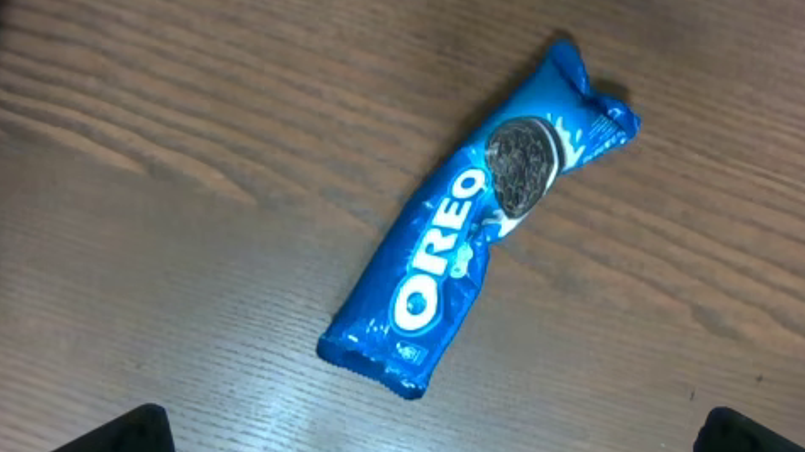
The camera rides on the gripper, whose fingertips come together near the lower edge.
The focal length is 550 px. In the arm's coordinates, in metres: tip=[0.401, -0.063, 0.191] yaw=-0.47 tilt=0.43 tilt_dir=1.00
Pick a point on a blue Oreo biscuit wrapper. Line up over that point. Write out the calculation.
Blue Oreo biscuit wrapper: pixel (560, 124)
Where the gripper would land: (413, 301)
Gap right in the image ≈ 0.068 m
Gap up in the image ≈ 0.086 m
Image right, in the arm's axes = (cos(yaw), sin(yaw)) = (cos(-0.47), sin(-0.47)) = (0.892, -0.453)
Image up, in the arm's axes = (-sin(yaw), cos(yaw)) = (0.453, 0.892)
Move = gap right × image right + gap up × image up = 0.068 × (0.892, -0.453) + 0.086 × (0.453, 0.892) = (0.100, 0.046) m
Target = tip + move = (0.401, -0.063) + (0.100, 0.046) = (0.501, -0.017) m
Distance to move = √(0.100² + 0.046²) = 0.110 m
Lined up before moving (within 0.02 m)? 0.110 ≥ 0.02, so no
